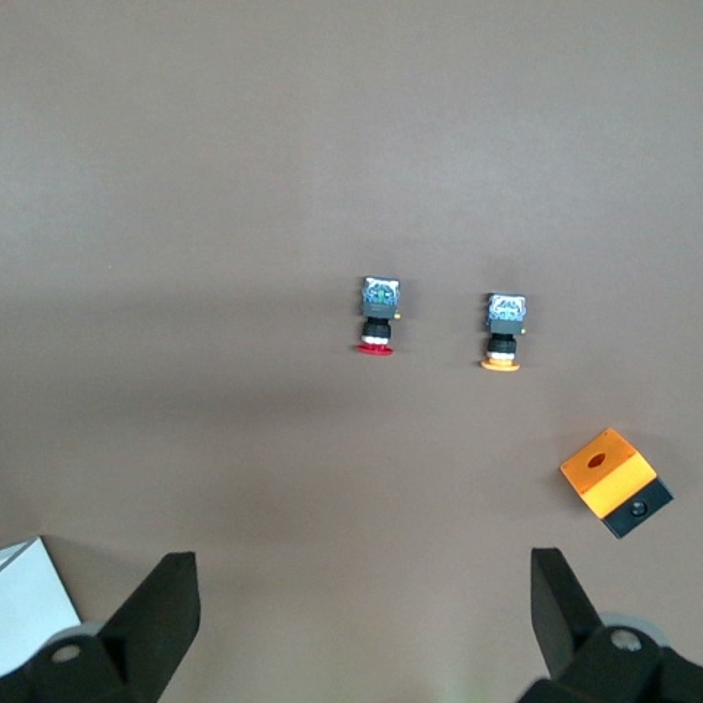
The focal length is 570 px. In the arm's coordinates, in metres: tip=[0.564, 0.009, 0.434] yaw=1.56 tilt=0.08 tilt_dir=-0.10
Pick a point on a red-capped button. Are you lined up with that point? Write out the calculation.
Red-capped button: at (380, 317)
Spot straight below the gripper: (389, 334)
Gap right in the image ≈ -0.009 m
Gap up in the image ≈ 0.018 m
Image right, in the arm's axes = (cos(yaw), sin(yaw)) = (cos(1.56), sin(1.56)) = (0.011, 1.000)
Image up, in the arm's axes = (-sin(yaw), cos(yaw)) = (-1.000, 0.011)
Move = gap right × image right + gap up × image up = -0.009 × (0.011, 1.000) + 0.018 × (-1.000, 0.011) = (-0.018, -0.009) m
Target = tip + move = (0.564, 0.009) + (-0.018, -0.009) = (0.546, 0.000) m
Distance to move = √((-0.018)² + (-0.009)²) = 0.02012 m
Lined up (within 0.02 m)? 0.02012 ≥ 0.02, so no
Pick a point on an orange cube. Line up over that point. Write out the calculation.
Orange cube: at (614, 481)
Spot straight below the gripper: (389, 334)
Gap right in the image ≈ 0.218 m
Gap up in the image ≈ -0.141 m
Image right, in the arm's axes = (cos(yaw), sin(yaw)) = (cos(1.56), sin(1.56)) = (0.011, 1.000)
Image up, in the arm's axes = (-sin(yaw), cos(yaw)) = (-1.000, 0.011)
Move = gap right × image right + gap up × image up = 0.218 × (0.011, 1.000) + (-0.141) × (-1.000, 0.011) = (0.143, 0.216) m
Target = tip + move = (0.564, 0.009) + (0.143, 0.216) = (0.707, 0.225) m
Distance to move = √(0.143² + 0.216²) = 0.259 m
Lined up before the move (within 0.02 m)? 0.259 ≥ 0.02, so no
